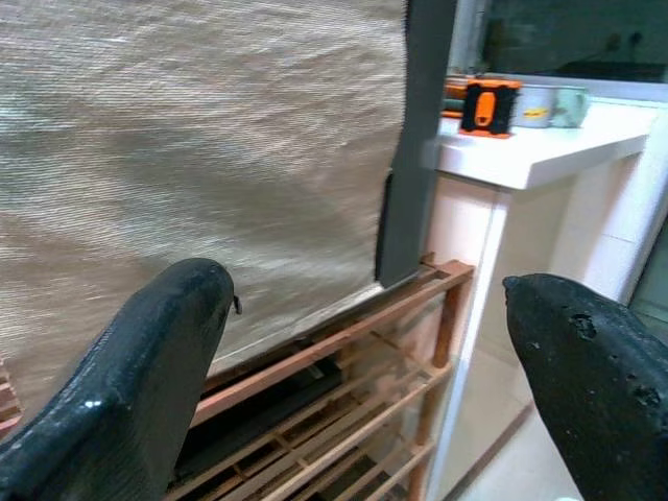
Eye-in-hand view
From where this photo was taken, how far away is pixel <147, 305>, in centimetres?
Depth: 7.0 centimetres.
Q: distance between pixel <181, 231> and pixel <229, 72>, in centimetres?
Around 10.6 centimetres, point to point.
Give the depth of pixel <229, 72> relative to the camera. (in centimetres)
About 26.3 centimetres from the camera.
